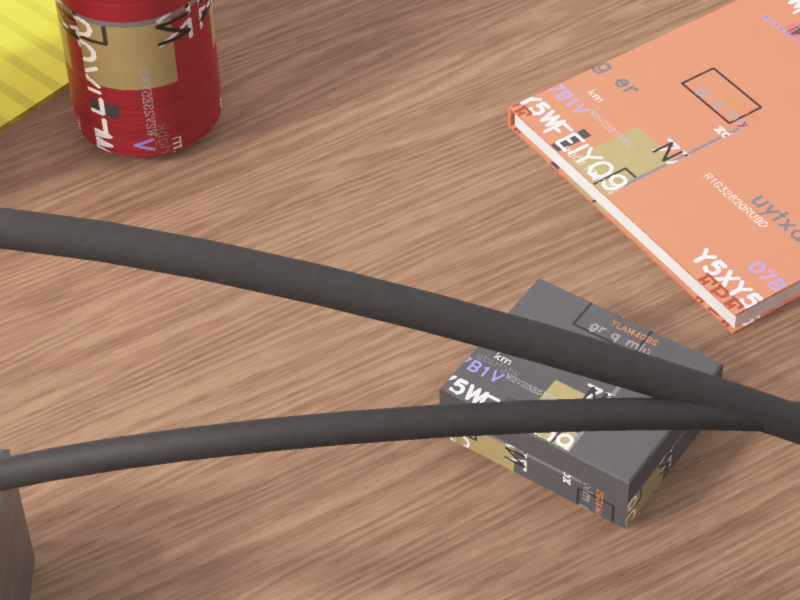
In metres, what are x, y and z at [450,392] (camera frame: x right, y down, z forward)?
(0.019, 0.035, 0.815)

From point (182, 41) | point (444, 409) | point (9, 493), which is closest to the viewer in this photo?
point (444, 409)

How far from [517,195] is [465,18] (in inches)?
4.90

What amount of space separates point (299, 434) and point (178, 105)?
337 mm

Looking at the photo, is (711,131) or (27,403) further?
(711,131)

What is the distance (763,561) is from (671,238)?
0.528 ft

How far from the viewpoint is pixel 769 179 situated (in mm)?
917

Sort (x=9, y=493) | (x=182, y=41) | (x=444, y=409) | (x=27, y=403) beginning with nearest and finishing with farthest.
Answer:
(x=444, y=409)
(x=9, y=493)
(x=27, y=403)
(x=182, y=41)

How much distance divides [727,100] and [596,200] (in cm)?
8.2

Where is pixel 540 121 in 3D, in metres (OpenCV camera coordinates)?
(0.062, -0.079, 0.946)

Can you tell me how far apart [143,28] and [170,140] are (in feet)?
0.212

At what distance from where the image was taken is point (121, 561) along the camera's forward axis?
0.797 meters

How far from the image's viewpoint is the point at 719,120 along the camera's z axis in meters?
0.944

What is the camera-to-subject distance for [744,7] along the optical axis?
3.276ft

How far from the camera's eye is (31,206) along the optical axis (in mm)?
931

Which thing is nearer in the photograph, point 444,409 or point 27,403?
point 444,409

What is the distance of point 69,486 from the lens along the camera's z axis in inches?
32.37

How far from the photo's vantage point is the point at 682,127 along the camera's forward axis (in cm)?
94.1

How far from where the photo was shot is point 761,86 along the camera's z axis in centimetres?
95.9

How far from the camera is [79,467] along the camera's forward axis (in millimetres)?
632

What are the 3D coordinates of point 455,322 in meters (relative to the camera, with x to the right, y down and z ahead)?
(0.016, 0.007, 0.623)

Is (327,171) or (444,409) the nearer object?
(444,409)

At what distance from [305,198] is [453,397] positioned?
15.5 cm
